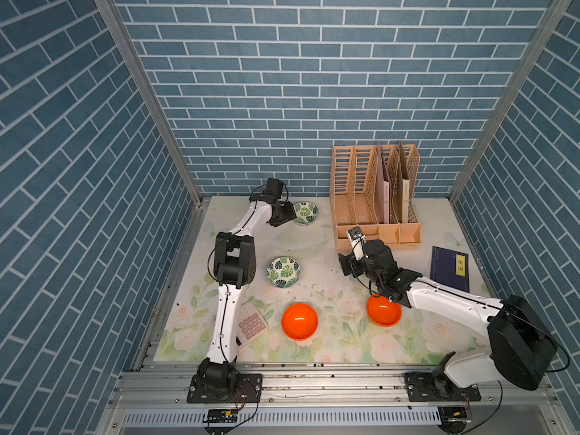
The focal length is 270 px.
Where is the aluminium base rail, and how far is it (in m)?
(139, 409), 0.727 m
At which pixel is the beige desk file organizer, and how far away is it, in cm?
(368, 184), 117.1 cm
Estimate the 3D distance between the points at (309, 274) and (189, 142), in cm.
69.3
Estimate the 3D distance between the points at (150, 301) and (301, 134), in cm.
79.9
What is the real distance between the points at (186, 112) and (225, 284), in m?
0.66
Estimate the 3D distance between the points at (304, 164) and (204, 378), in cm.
81.6
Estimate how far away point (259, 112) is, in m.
0.95
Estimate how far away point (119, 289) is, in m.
0.77
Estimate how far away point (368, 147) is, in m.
1.05
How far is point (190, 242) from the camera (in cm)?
111.0
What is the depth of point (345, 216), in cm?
117.0
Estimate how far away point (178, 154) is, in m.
1.06
